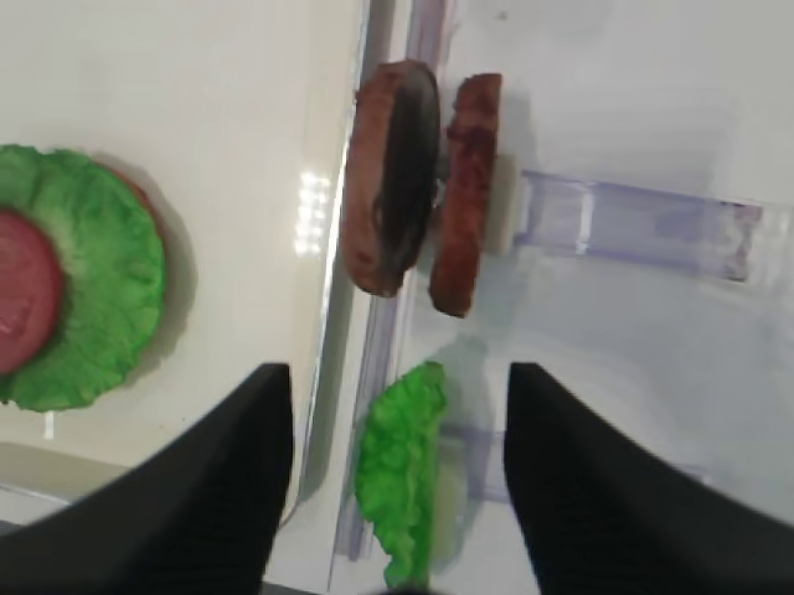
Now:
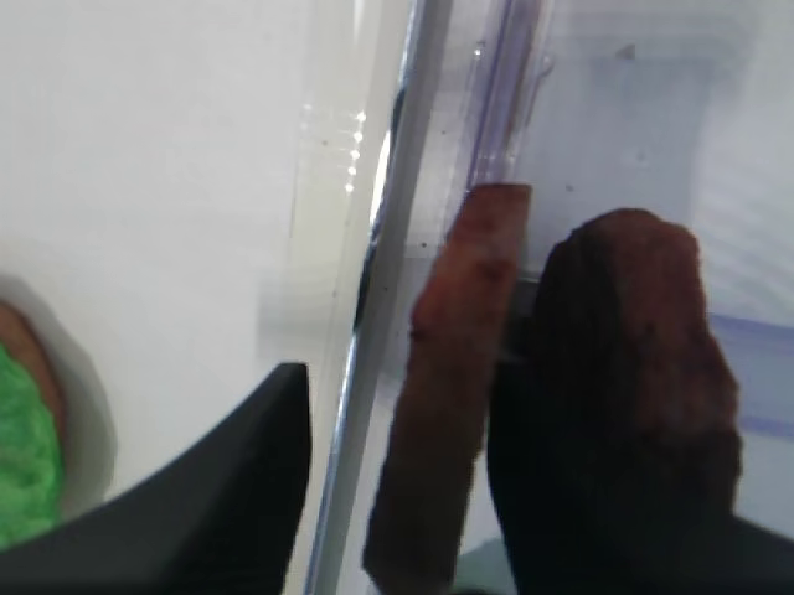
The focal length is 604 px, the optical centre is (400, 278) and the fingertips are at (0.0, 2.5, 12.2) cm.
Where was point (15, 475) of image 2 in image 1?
[137, 279]
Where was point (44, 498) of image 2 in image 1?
[154, 294]
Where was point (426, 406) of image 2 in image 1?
[360, 128]
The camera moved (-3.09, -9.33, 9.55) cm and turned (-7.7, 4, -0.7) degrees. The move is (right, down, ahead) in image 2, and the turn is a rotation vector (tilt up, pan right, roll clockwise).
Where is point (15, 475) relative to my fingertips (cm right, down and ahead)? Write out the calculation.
Same point in image 1: (137, 279)
Lens distortion: small
With the camera's turn undone = (137, 279) rotated by (7.7, -4, 0.7) degrees = (83, 192)
Shift in y = 192 − 475 = -283 px
Pixels from centre = 192 − 278 = -86 px
Depth = (focal length × move down − pixels from centre × move ahead) / shift = (604 × (-9.33) − (-86) × 9.55) / (-283) = (-5635.32 − (-821.3)) / (-283) = -4814.02 / (-283) = 17.0 cm
Right of the camera = (x − centre x) × depth / focal length = (15 − 400) × 17.0 / 604 = -10.8 cm
Down from the camera = (y − centre y) × depth / focal length = (475 − 278) × 17.0 / 604 = 5.5 cm
From the fingertips = (right, down, depth) − fingertips = (-10.8, 5.5, 17.0) − (0.0, 2.5, 12.2) = (-10.8, 3.0, 4.8) cm
Between the fingers? no
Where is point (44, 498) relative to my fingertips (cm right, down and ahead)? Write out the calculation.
Same point in image 1: (154, 294)
Lens distortion: small
With the camera's turn undone = (154, 294) rotated by (7.7, -4, 0.7) degrees = (102, 208)
Shift in y = 208 − 498 = -290 px
Pixels from centre = 208 − 278 = -70 px
Depth = (focal length × move down − pixels from centre × move ahead) / shift = (604 × (-9.33) − (-70) × 9.55) / (-290) = (-5635.32 − (-668.5)) / (-290) = -4966.82 / (-290) = 17.1 cm
Right of the camera = (x − centre x) × depth / focal length = (44 − 400) × 17.1 / 604 = -10.1 cm
Down from the camera = (y − centre y) × depth / focal length = (498 − 278) × 17.1 / 604 = 6.2 cm
From the fingertips = (right, down, depth) − fingertips = (-10.1, 6.2, 17.1) − (0.0, 2.5, 12.2) = (-10.1, 3.7, 4.9) cm
Between the fingers? no
